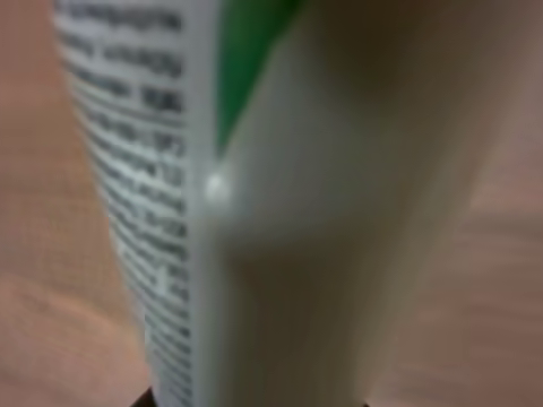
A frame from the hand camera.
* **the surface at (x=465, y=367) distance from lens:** 19 cm
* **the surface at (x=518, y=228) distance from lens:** 17 cm
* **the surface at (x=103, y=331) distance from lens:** 22 cm
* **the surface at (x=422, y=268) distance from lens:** 18 cm
